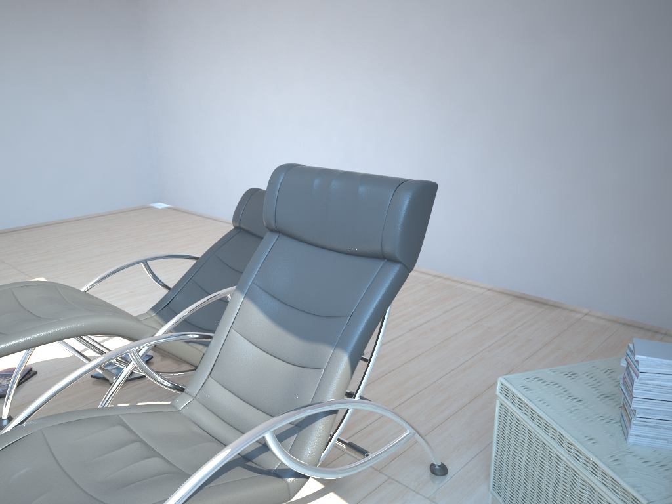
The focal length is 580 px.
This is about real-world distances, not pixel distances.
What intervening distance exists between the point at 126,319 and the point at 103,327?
0.36 ft

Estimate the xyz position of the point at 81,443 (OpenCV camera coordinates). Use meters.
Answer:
(-0.79, 0.59, 1.80)

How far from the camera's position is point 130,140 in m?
7.31

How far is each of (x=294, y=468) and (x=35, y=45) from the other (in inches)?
246

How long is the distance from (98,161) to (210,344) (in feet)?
18.1

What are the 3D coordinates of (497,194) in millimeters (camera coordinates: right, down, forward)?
(1205, -429, 4351)

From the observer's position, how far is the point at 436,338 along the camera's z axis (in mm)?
3712

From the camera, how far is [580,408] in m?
1.99

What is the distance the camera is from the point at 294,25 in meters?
5.40

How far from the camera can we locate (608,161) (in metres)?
3.76

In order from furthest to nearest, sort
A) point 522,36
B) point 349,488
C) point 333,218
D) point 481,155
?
1. point 481,155
2. point 522,36
3. point 349,488
4. point 333,218

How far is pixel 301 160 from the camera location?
18.8 feet

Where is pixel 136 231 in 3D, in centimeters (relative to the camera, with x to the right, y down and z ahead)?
(-221, -23, 645)

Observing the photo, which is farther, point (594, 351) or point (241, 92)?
point (241, 92)

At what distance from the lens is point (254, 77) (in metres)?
5.93

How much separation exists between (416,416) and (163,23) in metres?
5.79

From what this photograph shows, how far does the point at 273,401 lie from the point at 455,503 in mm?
847

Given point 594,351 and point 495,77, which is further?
point 495,77

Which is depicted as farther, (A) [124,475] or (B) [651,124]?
(B) [651,124]

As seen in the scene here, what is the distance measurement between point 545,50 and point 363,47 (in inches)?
62.8

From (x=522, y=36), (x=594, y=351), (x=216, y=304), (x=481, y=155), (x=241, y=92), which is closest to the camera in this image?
(x=216, y=304)

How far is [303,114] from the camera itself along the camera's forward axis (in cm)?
556

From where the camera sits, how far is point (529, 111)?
159 inches
